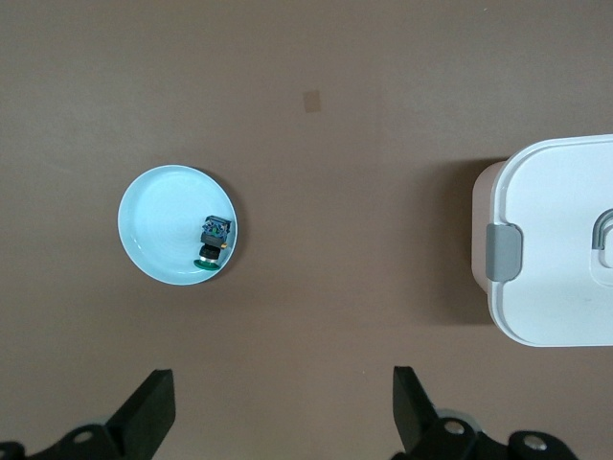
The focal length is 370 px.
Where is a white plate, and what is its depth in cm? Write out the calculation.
Location: (165, 208)
Endpoints: (137, 265), (217, 185)
Size in pixels = √((217 − 137)² + (265 − 185)²) = 113 px
Physical size ≈ 18.1 cm
Distance from the camera = focal length × physical size ÷ size in pixels = 370 × 18.1 ÷ 113 = 59.3 cm
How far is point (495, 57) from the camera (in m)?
0.506
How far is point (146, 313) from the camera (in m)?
0.604
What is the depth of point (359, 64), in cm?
51.7
